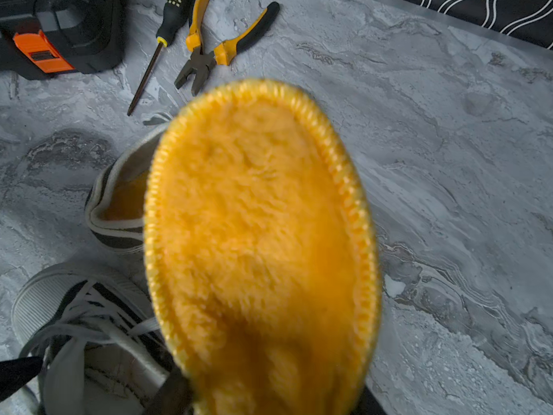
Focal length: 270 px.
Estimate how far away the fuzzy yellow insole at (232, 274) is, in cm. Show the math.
Physical span ≈ 6.2 cm
Endpoints: (149, 283), (376, 260)
Apparent span = sqrt((376 - 149)^2 + (283 - 260)^2) = 228 px
Distance = focal length * physical span / apparent span = 270 * 6.2 / 228 = 7.3 cm
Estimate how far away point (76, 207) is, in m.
0.30
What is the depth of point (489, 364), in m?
0.26
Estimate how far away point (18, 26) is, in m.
0.28
